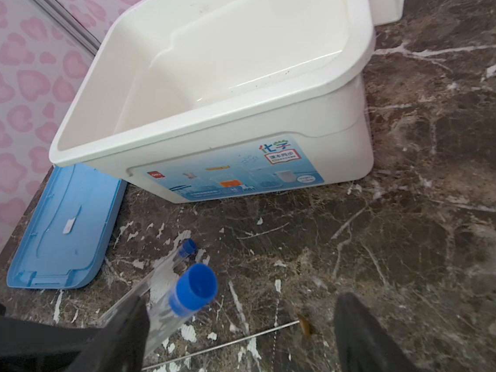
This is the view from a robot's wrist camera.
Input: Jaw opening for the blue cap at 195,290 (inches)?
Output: My estimate is 0.6 in.
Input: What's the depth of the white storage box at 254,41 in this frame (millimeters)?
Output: Depth: 407 mm.
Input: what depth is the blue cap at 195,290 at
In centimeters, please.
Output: 12.0 cm or so.
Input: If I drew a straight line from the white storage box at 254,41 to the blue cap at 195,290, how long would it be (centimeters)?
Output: The distance is about 34.4 cm.
